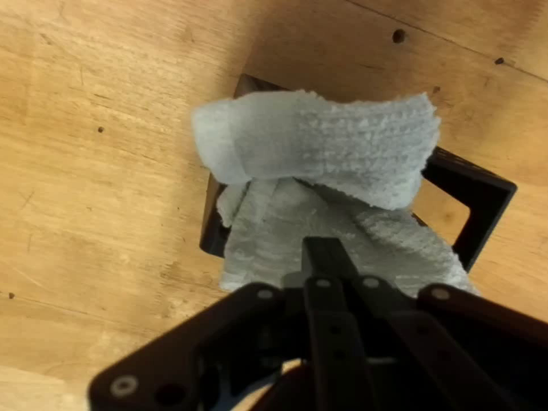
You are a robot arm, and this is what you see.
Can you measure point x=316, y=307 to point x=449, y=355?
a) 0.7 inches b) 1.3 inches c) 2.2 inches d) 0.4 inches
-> b
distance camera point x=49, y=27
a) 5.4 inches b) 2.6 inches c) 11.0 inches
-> c
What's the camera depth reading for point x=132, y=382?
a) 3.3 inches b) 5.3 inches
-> a
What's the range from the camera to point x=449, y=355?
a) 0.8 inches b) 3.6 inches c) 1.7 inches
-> b
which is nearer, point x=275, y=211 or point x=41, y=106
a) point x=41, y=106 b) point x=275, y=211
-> b
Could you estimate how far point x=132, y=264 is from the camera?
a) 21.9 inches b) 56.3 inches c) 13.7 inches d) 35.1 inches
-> c
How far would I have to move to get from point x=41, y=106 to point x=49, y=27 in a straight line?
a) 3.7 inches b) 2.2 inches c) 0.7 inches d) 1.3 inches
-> b
